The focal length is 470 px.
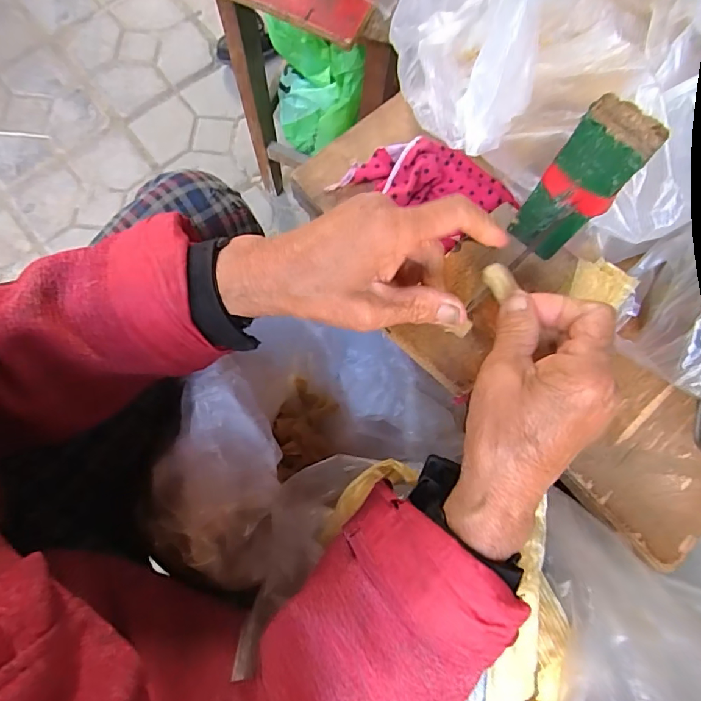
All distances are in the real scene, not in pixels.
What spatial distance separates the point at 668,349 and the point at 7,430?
0.43 m

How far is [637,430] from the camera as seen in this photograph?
0.34 metres

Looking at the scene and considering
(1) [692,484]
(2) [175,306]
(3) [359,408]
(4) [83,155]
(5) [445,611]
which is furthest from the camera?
(4) [83,155]

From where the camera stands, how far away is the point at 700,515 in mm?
321

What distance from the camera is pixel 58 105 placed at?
0.89 m

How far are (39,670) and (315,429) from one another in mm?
375

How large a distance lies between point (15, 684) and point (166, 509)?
0.17 meters

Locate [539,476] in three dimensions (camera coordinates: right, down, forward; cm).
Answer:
(9.4, 6.3, 23.2)

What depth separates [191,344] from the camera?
27.9 centimetres

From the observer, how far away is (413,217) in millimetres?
246

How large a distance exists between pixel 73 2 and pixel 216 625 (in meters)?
1.17

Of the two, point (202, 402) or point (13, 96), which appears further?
point (13, 96)

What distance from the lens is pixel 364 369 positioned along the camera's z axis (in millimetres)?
494

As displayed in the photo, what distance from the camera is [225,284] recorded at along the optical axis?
0.26 m

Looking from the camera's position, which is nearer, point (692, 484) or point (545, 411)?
point (545, 411)

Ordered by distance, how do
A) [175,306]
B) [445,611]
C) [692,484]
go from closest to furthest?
[445,611] < [175,306] < [692,484]

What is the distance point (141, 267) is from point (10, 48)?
101.1 centimetres

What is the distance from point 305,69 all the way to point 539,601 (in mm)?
669

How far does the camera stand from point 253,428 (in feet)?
1.23

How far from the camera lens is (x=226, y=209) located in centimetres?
35.6

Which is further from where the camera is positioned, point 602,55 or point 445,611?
point 602,55

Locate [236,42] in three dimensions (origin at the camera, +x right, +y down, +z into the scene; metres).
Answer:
(-0.134, -0.361, 0.545)

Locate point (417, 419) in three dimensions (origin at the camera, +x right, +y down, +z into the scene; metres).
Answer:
(0.069, 0.072, 0.484)
